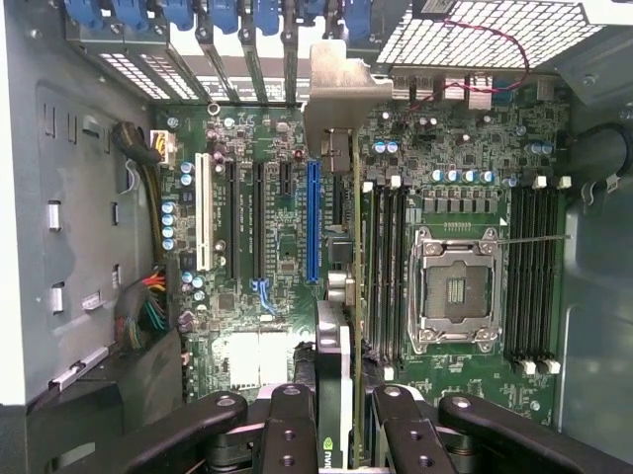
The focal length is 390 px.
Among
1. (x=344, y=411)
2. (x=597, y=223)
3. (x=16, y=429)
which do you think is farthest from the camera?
(x=597, y=223)

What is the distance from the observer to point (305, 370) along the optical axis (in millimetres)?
131

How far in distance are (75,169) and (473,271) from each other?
11.02 inches

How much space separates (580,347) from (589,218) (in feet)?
0.329

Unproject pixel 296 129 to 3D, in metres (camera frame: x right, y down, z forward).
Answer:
(-0.015, -0.085, 0.297)

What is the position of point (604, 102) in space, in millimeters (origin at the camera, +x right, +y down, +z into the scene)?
(187, -90, 249)

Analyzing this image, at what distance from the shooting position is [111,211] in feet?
0.763

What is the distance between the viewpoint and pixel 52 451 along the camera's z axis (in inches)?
6.45

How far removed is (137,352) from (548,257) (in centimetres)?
30.7

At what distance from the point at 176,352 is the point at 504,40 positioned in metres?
0.287

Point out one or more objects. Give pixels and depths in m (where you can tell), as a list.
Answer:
- empty processor socket (455, 287): 0.312 m
- gpu (334, 331)
- motherboard (266, 268): 0.303 m

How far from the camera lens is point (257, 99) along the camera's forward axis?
0.921ft

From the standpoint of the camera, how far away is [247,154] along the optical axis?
0.296 m

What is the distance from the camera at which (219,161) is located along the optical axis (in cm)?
28.7

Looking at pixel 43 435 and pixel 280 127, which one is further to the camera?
pixel 280 127

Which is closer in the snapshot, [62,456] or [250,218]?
[62,456]

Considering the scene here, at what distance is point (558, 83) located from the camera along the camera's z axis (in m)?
0.287

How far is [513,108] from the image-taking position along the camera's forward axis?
1.004 feet
